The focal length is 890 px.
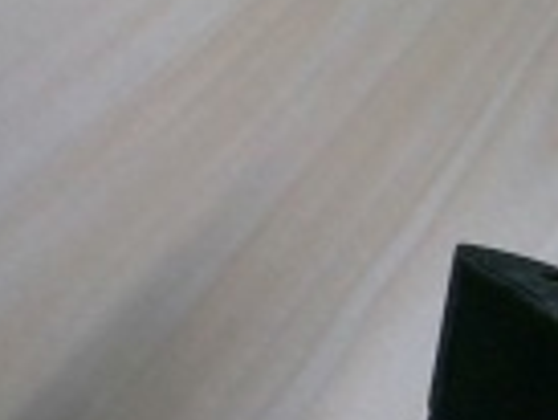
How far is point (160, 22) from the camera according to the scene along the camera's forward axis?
0.618 ft

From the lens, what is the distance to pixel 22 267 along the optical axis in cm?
15.9

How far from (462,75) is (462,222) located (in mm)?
35

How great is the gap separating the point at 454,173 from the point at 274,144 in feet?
0.13

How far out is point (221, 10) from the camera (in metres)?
0.19

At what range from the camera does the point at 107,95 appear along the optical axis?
17.8 cm

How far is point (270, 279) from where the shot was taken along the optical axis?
0.577ft

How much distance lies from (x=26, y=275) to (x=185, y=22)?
0.07m

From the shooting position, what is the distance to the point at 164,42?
0.19 m

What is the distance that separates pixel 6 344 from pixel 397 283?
78mm

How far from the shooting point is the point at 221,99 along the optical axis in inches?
7.34

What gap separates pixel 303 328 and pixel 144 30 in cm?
6.9

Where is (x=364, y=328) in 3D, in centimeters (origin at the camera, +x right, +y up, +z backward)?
(1.5, -2.3, -17.9)

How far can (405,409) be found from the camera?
17.5 cm

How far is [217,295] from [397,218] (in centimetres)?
4.2

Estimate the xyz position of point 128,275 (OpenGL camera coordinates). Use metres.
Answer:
(-0.028, -0.012, -0.166)

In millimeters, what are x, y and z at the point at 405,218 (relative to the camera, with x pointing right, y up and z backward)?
(24, -2, -191)

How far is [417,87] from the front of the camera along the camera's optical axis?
8.02 inches
